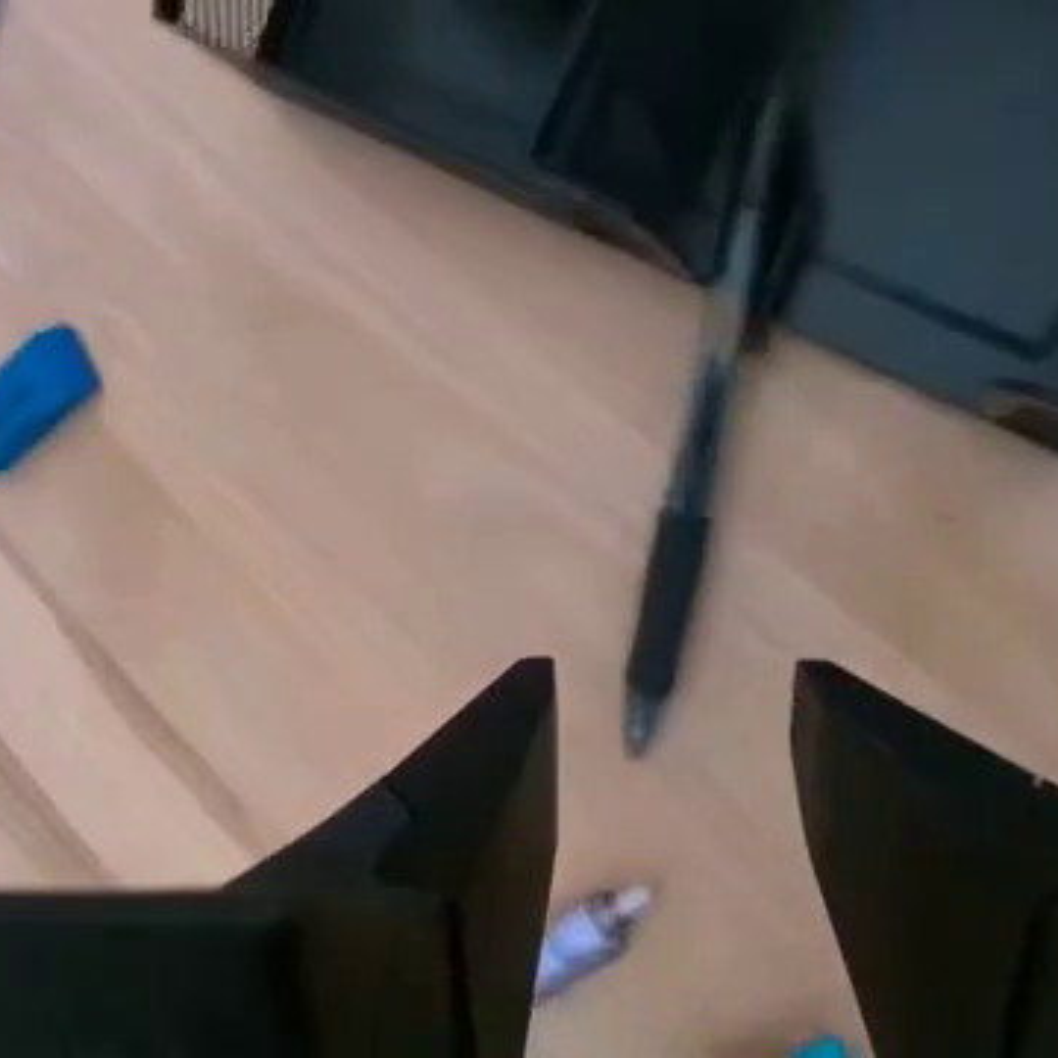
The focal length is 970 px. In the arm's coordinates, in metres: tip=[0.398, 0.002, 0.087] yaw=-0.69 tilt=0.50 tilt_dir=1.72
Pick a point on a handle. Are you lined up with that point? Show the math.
Handle: at (680, 545)
Where the gripper would land: (803, 614)
Gap right in the picture ≈ -0.024 m
Gap up in the picture ≈ 0.014 m
Picture right, in the arm's axes = (cos(yaw), sin(yaw)) = (cos(-0.69), sin(-0.69)) = (0.771, -0.637)
Picture up, in the arm's axes = (-sin(yaw), cos(yaw)) = (0.637, 0.771)
Move = gap right × picture right + gap up × picture up = -0.024 × (0.771, -0.637) + 0.014 × (0.637, 0.771) = (-0.010, 0.026) m
Target = tip + move = (0.398, 0.002) + (-0.010, 0.026) = (0.388, 0.028) m
Length of the move = √((-0.010)² + 0.026²) = 0.028 m
Lined up (within 0.02 m)? 0.028 ≥ 0.02, so no
